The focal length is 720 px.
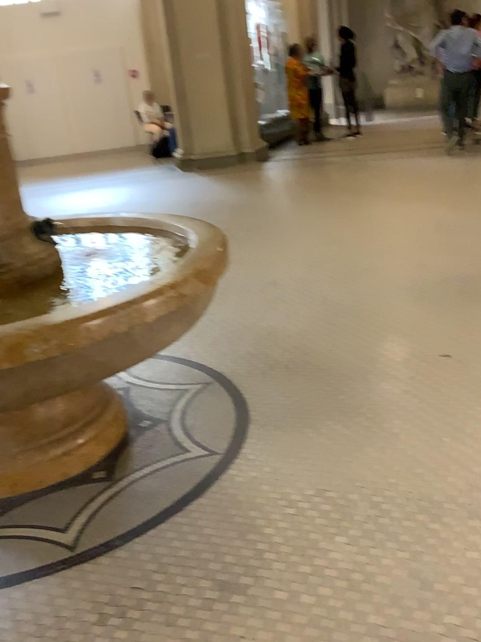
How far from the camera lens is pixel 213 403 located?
3265mm

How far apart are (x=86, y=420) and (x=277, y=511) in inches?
36.8

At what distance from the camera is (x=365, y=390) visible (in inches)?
127

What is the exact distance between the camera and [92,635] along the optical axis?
1980mm

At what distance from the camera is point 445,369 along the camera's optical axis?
332 cm

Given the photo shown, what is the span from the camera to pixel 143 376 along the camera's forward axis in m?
3.54

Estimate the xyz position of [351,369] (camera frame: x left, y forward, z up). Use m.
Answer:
(-0.53, 3.44, -0.24)

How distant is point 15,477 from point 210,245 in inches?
45.4

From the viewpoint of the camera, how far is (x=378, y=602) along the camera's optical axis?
1.97 meters

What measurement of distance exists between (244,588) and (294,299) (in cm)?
262

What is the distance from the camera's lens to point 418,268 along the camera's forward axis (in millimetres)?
4843

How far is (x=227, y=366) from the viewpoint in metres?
3.65

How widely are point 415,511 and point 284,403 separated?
3.15 ft

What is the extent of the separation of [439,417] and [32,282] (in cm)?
169

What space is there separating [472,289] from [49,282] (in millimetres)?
2692

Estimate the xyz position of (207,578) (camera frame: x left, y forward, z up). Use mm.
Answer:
(101, 2148, -777)

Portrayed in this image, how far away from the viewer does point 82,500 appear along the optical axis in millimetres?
2624

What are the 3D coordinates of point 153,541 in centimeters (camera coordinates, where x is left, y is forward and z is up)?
(29, 235, -73)
